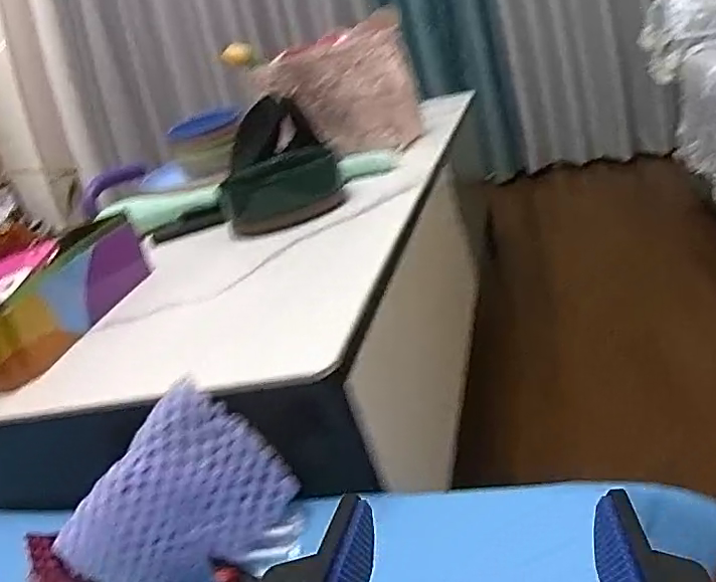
> Compute the depth of the point at 523,295 in camera coordinates.
(1) 127.6 cm (2) 1180.4 cm (3) 267.9 cm (4) 562.3 cm
(1)
> What distance is there between the point at 128,193 and the point at 80,496?
(1) 136.7 cm (2) 62.7 cm (3) 28.7 cm
(2)
> camera to the point at 128,193 distance pls
(1) 58.4 cm (2) 158.9 cm (3) 262.2 cm (4) 96.3 cm
(4)
> Say whether the point at 694,366 is located less than 180 cm from the camera that shot this.
(1) Yes (2) No
(1)
> Where along the depth axis is the point at 80,496, counting from the camera?
(1) 44.6 cm (2) 140.4 cm (3) 79.1 cm
(1)
> From where the camera is, is the point at 291,62 the more distant one compared to the point at 687,80?
(1) Yes (2) No
(2)
> Compute the depth of the point at 225,201 in camera coordinates.
(1) 588.5 cm (2) 67.5 cm (3) 285.9 cm (4) 138.9 cm
(2)
